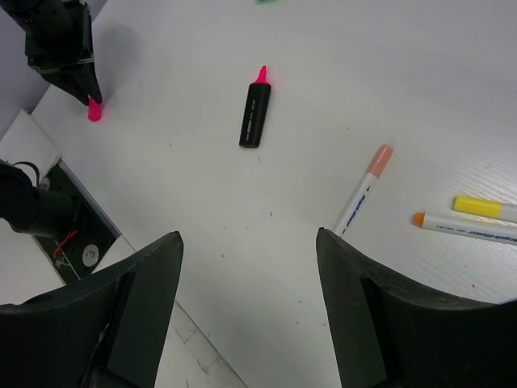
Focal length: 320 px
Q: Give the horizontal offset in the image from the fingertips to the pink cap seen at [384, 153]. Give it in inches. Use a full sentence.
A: The horizontal offset in the image from the tool tip to the pink cap seen at [384, 153] is 4.7 inches to the right.
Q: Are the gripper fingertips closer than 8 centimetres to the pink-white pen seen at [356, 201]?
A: nope
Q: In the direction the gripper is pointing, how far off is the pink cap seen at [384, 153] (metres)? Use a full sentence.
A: The axial distance from the jaws to the pink cap seen at [384, 153] is 0.134 metres.
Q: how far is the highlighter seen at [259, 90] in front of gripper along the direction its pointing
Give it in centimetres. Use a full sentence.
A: The gripper's remaining advance to be level with the highlighter seen at [259, 90] is 23.9 centimetres.
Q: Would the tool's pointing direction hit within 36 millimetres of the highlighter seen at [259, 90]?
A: nope
